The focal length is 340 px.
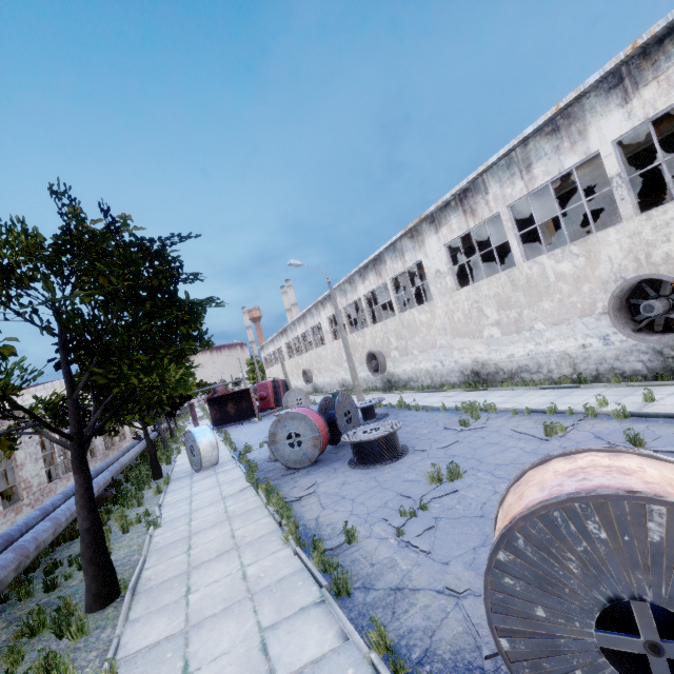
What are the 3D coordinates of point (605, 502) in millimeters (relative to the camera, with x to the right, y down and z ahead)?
(1824, 1129, 2293)

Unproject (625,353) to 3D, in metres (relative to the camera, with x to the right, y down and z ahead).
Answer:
(10.20, 0.58, 11.94)

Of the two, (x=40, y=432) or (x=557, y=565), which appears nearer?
(x=557, y=565)

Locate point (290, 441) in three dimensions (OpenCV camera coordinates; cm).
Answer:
(-170, 381, 1226)

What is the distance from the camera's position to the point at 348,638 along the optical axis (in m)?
4.26

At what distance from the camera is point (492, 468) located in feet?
26.3

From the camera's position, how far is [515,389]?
15477 millimetres

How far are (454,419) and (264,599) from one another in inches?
375

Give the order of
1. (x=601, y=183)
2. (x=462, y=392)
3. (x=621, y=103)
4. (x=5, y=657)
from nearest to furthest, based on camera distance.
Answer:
(x=5, y=657), (x=621, y=103), (x=462, y=392), (x=601, y=183)

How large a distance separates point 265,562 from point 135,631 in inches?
86.9

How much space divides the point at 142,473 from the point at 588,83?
997 inches

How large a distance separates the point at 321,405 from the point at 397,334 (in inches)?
461

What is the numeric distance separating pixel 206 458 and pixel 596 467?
52.4ft

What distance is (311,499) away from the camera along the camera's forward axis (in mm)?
9070

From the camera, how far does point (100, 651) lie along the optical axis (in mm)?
5273

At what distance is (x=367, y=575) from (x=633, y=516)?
436 centimetres

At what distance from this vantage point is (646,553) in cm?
220

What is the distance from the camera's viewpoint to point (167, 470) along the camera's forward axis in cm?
1867

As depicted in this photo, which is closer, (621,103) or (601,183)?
(621,103)

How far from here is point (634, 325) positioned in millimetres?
11570

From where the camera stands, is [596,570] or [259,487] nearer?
[596,570]

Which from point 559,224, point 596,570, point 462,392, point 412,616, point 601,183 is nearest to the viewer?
point 596,570

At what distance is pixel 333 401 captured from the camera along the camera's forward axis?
1490 cm
